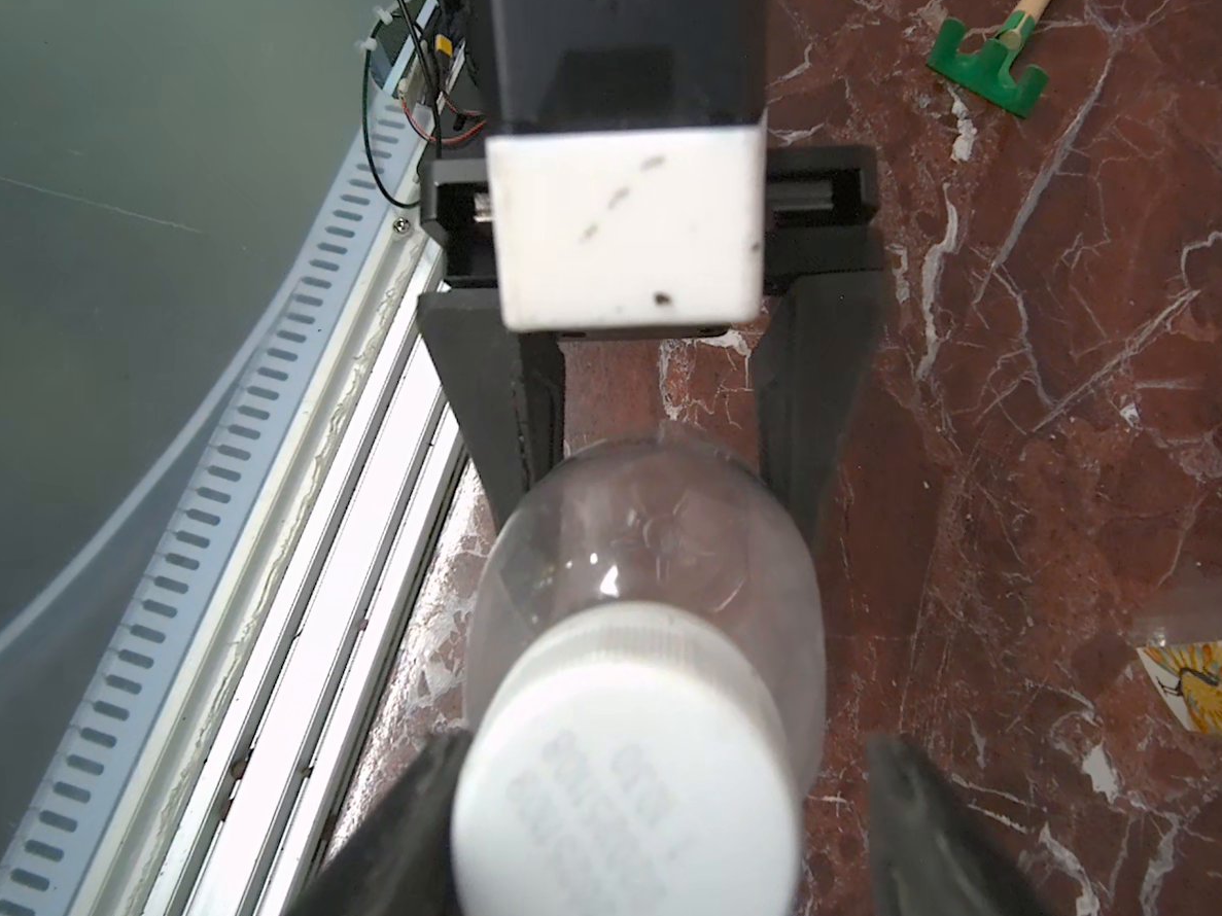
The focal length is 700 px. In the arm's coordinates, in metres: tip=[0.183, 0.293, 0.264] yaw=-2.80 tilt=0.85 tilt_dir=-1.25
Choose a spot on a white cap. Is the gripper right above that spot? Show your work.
White cap: at (623, 794)
Where the gripper would land: (670, 765)
Error right in the image ≈ -0.005 m
Error up in the image ≈ 0.000 m
Image right, in the arm's axes = (cos(yaw), sin(yaw)) = (cos(-2.80), sin(-2.80)) = (-0.942, -0.335)
Image up, in the arm's axes = (-sin(yaw), cos(yaw)) = (0.335, -0.942)
Move = error right × image right + error up × image up = -0.005 × (-0.942, -0.335) + 0.000 × (0.335, -0.942) = (0.005, 0.002) m
New position = tip + move = (0.183, 0.293) + (0.005, 0.002) = (0.188, 0.295) m
Distance to move = √(0.005² + 0.002²) = 0.005 m
Lined up (within 0.02 m)? 0.005 < 0.02, so yes
